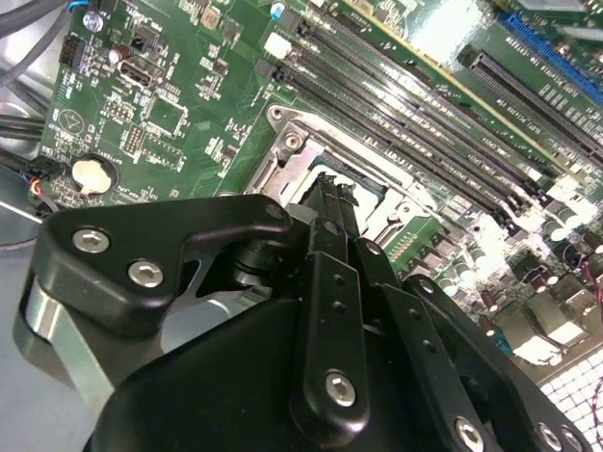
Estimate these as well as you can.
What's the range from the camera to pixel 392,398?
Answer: Roughly 7.5 centimeters
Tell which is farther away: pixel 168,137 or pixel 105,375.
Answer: Pixel 168,137
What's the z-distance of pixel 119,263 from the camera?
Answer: Roughly 6.9 centimeters
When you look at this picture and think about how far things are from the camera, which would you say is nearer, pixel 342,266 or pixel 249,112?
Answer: Pixel 342,266
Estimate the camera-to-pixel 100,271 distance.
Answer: Roughly 6.6 centimeters
